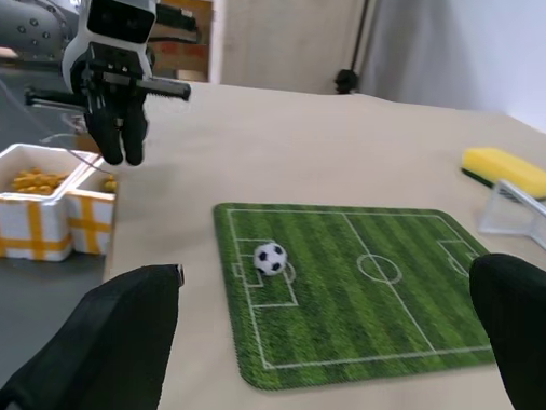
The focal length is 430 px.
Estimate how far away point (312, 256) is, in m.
0.331
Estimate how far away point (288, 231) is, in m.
0.356
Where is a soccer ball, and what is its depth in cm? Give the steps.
Pixel: (270, 256)
Opposite edges: (254, 258), (287, 258)
Span in the image = 287 − 254 = 33 px
True span ≈ 2.3 cm
Depth = focal length × true span / span in the image = 430 × 2.3 / 33 = 30.0 cm
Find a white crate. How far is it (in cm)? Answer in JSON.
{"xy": [1, 234], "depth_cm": 128.5}
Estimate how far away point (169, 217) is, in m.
0.346
